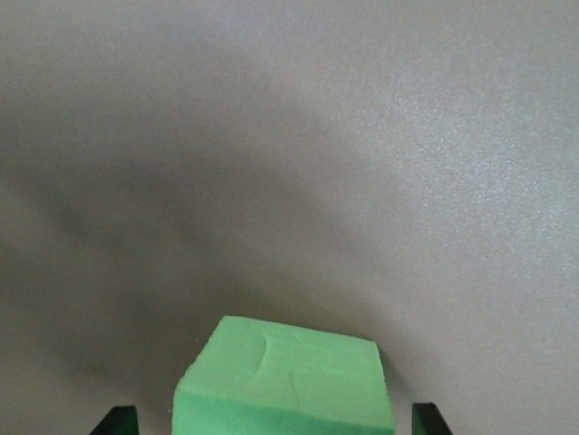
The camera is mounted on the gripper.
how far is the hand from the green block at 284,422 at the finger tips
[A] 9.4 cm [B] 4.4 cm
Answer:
B
